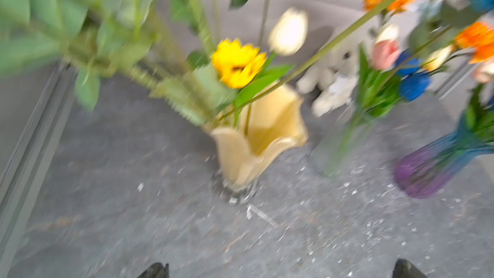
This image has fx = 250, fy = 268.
**Question:** Which horizontal and vertical shift centers the end effector on the cream tulip at (289, 33) (centimeters)? A rough figure will do. Spell it out.
**Answer:** One centimetre to the right; six centimetres up

**Question:** How much more forward travel do the fingers need to be level with the cream tulip at (289, 33) (centimeters)? A rough figure will do. Spell it out.
**Answer:** Twenty-two centimetres

